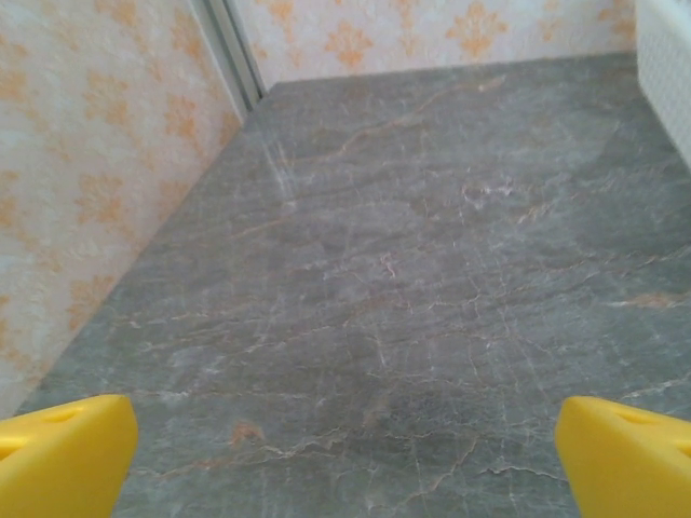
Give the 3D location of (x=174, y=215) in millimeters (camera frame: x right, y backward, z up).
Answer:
(-157, -401, 42)

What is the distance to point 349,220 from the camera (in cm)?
33.8

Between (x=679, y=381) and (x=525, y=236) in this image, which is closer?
(x=679, y=381)

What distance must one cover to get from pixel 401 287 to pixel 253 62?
15.97 inches

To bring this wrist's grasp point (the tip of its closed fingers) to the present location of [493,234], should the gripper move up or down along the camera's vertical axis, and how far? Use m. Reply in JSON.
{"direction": "up", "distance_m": 0.052}

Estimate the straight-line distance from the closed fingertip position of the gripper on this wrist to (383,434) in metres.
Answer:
0.139

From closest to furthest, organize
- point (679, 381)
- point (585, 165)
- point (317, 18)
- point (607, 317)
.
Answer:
1. point (679, 381)
2. point (607, 317)
3. point (585, 165)
4. point (317, 18)

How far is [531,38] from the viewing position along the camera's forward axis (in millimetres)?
430

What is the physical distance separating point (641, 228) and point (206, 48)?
484 mm

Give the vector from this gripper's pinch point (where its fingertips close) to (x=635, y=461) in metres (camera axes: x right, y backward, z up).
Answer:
(0.048, 0.023, 0.001)

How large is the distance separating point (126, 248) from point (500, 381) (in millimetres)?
359

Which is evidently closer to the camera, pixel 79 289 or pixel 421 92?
pixel 79 289

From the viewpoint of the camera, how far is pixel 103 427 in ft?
0.272

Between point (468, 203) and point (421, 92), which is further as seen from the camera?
point (421, 92)

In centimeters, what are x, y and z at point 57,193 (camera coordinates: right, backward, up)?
(-23.6, -35.1, 5.5)

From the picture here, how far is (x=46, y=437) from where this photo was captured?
0.071m

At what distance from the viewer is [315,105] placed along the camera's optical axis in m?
0.486

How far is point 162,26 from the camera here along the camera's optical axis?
440 millimetres

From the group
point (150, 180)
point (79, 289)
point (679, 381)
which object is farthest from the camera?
point (150, 180)

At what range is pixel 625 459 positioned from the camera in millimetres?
73

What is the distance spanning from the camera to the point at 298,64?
530 millimetres

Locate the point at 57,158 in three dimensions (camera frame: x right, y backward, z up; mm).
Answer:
(-234, -349, 85)

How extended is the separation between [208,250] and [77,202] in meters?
0.129

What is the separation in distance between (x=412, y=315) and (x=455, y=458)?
0.284ft

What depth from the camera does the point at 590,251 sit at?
10.42 inches

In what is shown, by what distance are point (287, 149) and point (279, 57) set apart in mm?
173

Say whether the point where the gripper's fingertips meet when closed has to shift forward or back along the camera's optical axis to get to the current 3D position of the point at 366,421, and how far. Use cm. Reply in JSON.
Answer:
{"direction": "forward", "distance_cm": 13.2}
